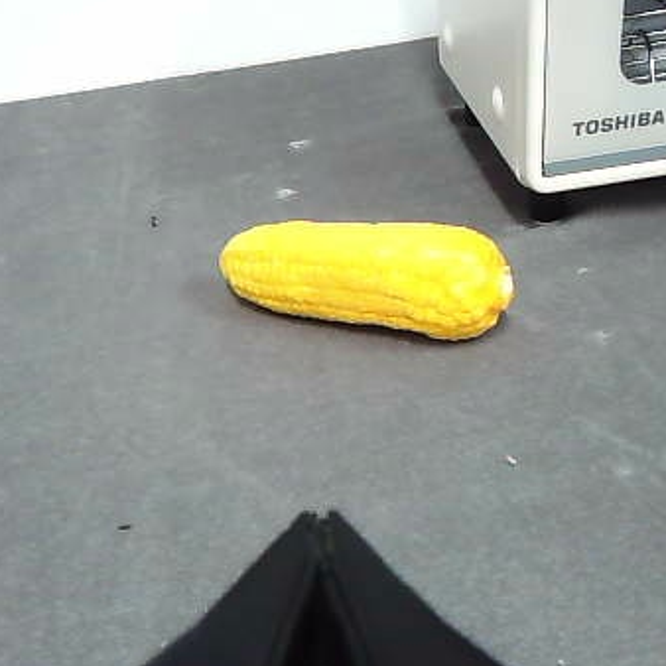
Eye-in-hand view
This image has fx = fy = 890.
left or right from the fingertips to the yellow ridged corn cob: Right.
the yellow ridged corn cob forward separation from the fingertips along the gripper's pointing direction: 22.6 centimetres.
